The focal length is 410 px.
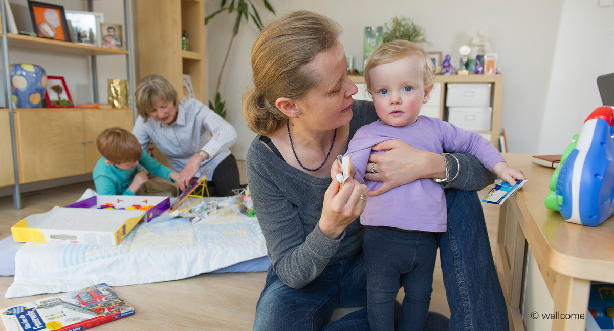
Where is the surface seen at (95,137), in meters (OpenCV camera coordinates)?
(-1.61, -0.22, 3.11)

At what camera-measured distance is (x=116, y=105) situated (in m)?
3.40

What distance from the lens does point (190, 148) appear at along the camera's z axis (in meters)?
2.57

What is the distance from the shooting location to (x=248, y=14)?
4.62 meters

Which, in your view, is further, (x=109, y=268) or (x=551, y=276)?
(x=109, y=268)

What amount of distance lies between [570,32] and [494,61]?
2.14 feet

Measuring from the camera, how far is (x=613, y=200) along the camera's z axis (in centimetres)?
67

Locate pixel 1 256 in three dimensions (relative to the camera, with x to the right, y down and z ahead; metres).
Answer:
(-1.25, 0.37, 1.67)

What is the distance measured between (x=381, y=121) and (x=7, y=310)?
4.34ft

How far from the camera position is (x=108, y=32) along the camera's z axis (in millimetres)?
3229

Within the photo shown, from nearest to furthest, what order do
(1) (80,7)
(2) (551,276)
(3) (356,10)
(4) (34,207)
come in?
(2) (551,276) → (4) (34,207) → (1) (80,7) → (3) (356,10)

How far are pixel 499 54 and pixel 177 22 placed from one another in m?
2.89

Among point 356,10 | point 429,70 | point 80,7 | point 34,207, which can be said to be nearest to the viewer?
point 429,70

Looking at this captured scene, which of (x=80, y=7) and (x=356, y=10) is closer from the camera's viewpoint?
(x=80, y=7)

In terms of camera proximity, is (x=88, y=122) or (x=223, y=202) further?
(x=88, y=122)

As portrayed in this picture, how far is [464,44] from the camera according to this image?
3869 millimetres

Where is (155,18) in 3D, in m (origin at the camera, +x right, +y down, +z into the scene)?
(-1.31, -1.26, 3.52)

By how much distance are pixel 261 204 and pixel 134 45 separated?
10.8 ft

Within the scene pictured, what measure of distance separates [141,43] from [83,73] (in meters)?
0.54

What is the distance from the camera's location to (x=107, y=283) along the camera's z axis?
5.29 feet

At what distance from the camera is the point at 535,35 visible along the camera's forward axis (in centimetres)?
364

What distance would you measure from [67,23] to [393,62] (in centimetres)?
292

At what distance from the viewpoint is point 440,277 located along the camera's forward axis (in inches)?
67.7
